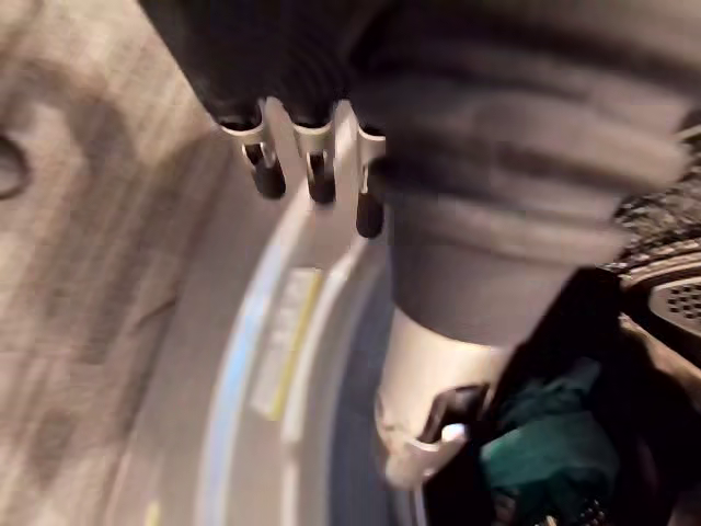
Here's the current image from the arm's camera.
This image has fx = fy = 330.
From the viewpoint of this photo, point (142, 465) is 8 inches away.
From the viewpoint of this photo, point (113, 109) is 13 inches away.
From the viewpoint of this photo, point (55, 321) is 12 inches away.
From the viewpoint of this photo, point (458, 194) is 2 inches away.
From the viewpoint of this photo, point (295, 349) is 6 inches away.
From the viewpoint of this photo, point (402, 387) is 3 inches away.
